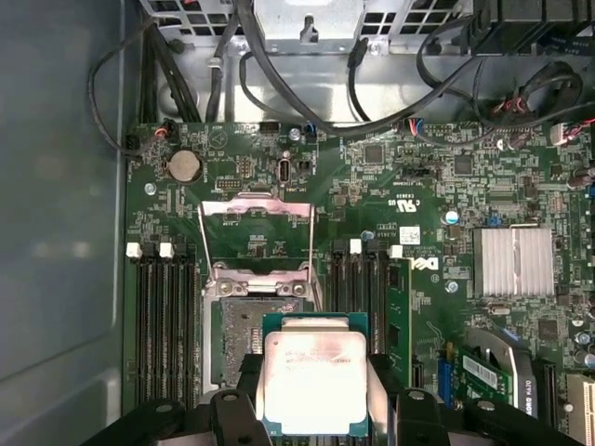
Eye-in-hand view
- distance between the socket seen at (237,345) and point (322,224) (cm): 9.3
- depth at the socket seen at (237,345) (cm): 23.1
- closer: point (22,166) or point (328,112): point (22,166)
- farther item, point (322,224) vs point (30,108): point (322,224)
